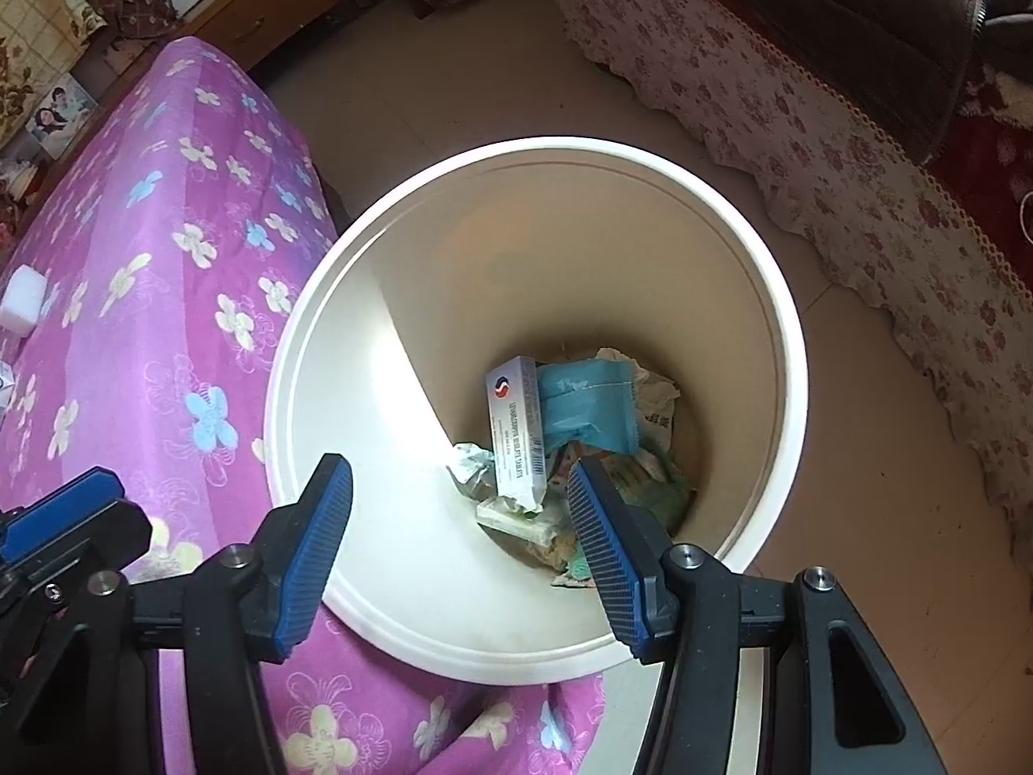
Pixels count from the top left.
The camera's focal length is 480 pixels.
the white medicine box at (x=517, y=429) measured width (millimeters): 41
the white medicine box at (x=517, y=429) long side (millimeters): 122
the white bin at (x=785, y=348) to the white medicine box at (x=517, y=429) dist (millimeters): 240
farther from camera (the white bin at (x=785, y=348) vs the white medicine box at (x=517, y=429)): white medicine box
